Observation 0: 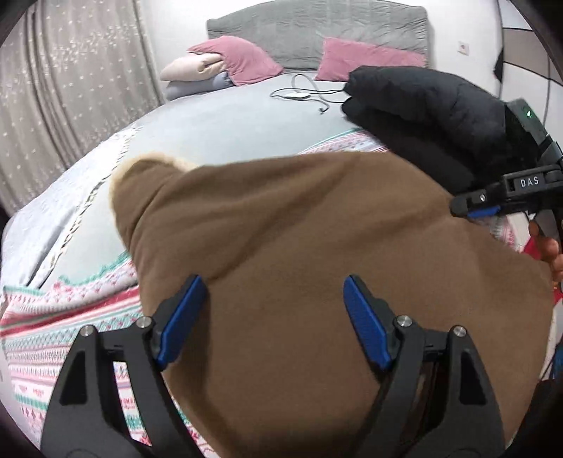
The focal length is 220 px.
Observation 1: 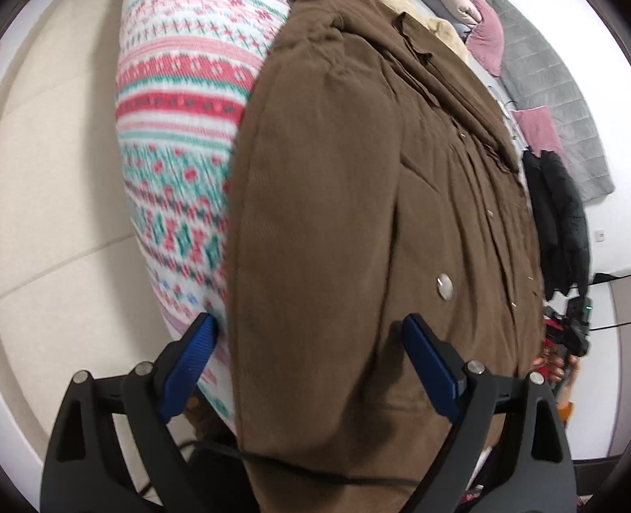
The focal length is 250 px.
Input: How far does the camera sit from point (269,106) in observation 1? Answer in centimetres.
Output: 10.3
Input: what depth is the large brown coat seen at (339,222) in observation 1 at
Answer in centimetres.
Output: 10.8
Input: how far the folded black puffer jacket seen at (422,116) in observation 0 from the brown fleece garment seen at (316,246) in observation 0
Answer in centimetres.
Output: 28.5
